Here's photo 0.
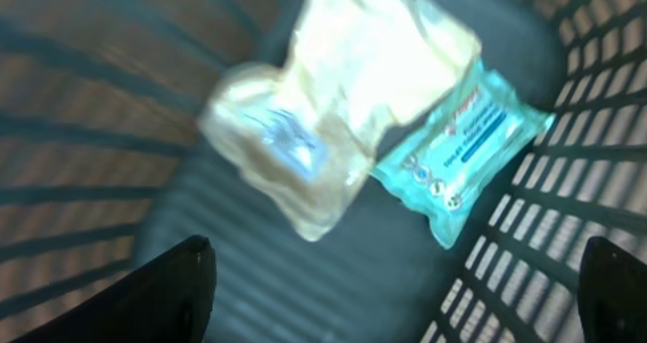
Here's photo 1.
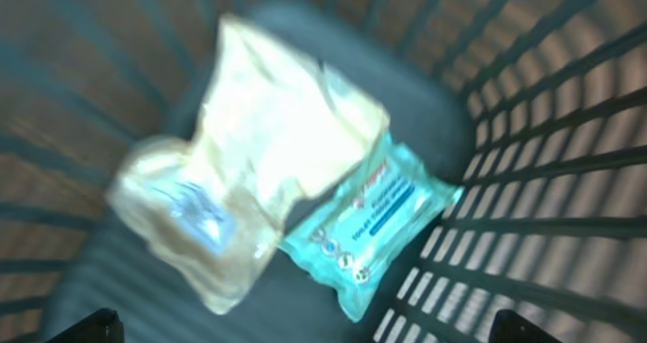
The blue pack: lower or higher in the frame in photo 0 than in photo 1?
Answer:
higher
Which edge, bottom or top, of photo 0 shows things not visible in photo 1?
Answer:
bottom
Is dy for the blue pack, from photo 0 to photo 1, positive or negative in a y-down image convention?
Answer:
positive
